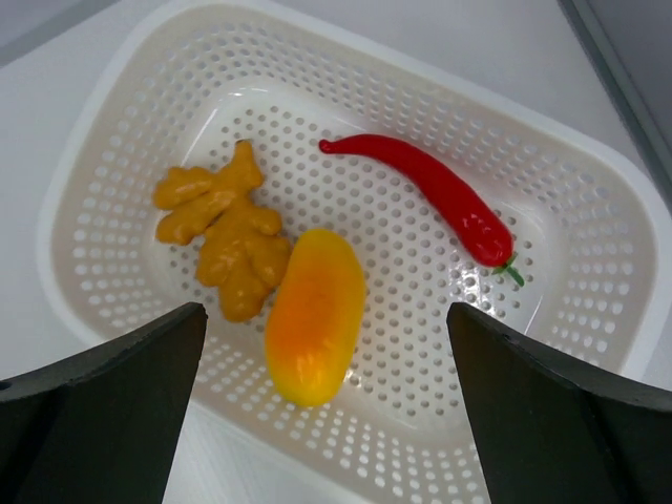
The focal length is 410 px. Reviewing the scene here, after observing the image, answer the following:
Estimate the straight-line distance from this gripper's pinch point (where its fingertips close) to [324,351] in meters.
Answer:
0.116

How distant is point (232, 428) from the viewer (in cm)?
23.8

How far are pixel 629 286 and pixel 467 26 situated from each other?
0.733 feet

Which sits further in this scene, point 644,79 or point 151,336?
point 644,79

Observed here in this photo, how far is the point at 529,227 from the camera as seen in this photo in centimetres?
29.8

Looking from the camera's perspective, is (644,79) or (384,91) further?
(644,79)

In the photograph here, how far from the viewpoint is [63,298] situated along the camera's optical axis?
25.9 cm

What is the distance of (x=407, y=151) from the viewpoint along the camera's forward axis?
0.953 feet

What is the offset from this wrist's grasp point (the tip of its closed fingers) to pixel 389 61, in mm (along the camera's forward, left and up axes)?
(87, -34, 132)

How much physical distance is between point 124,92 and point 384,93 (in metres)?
0.171

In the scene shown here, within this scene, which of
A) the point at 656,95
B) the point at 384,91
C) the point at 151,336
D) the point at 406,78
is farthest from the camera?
the point at 656,95

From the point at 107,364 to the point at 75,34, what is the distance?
1.322ft

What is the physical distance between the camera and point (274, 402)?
27.4 cm

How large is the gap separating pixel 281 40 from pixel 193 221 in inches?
5.59

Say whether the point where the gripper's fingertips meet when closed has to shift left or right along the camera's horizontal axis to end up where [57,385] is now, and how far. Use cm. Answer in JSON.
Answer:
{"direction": "left", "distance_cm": 4.7}

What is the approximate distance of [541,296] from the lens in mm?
294

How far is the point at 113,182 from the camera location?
0.960ft

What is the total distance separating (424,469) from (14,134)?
0.444 meters

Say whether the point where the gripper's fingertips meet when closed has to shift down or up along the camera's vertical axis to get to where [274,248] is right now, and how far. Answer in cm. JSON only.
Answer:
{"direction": "up", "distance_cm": 2.5}

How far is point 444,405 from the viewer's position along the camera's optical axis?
30.1 centimetres

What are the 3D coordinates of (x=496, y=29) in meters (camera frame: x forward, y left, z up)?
(0.314, -0.124, 0.174)

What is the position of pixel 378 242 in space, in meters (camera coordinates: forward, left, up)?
(0.313, -0.032, 0.010)

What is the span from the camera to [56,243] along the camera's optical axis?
264mm

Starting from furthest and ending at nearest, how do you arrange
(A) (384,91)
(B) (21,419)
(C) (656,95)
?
1. (C) (656,95)
2. (A) (384,91)
3. (B) (21,419)

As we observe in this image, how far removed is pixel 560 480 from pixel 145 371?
9.5 cm

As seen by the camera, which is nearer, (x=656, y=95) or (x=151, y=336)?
(x=151, y=336)

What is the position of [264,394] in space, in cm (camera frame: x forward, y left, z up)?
(27.8, 4.9, -9.4)
